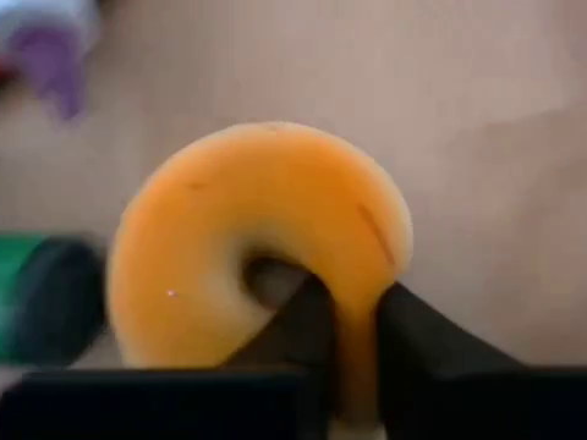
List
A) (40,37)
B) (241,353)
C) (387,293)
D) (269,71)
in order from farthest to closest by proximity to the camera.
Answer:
(269,71), (40,37), (387,293), (241,353)

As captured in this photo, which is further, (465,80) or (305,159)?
(465,80)

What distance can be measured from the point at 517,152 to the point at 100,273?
0.130 m

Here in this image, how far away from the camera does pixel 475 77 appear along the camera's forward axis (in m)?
0.127

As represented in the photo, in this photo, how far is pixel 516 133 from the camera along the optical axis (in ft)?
0.400

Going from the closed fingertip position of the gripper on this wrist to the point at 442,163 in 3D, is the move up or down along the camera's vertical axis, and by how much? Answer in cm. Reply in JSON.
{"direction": "up", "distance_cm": 3.6}

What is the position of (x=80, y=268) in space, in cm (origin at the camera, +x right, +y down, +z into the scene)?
(-5.6, 1.3, 10.7)

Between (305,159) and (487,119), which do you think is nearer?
(305,159)

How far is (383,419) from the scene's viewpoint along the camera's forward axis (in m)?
0.082

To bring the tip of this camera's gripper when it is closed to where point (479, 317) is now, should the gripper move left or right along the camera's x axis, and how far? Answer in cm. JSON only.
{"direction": "right", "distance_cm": 3.8}

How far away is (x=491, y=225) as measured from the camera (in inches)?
4.61

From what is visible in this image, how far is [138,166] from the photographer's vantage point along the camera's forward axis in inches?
5.09

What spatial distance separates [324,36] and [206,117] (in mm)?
49

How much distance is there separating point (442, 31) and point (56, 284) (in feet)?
0.451

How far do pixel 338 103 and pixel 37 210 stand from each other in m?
0.101

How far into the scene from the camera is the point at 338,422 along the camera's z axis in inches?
3.38

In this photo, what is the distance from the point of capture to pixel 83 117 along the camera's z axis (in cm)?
13.4

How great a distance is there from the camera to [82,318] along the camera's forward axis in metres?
0.108

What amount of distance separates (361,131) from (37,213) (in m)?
0.105

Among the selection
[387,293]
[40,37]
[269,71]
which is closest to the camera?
[387,293]

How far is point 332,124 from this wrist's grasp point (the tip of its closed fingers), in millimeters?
52

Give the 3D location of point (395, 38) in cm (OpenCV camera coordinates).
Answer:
(3.4, -6.1, 13.1)

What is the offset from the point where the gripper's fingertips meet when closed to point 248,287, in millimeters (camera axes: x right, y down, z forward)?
(-28, 0, 2)

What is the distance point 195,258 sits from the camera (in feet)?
0.318

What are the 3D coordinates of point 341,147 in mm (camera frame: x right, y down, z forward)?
(12, -17, 94)

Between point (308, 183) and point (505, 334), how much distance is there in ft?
0.240

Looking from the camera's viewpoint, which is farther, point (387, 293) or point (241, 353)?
point (387, 293)
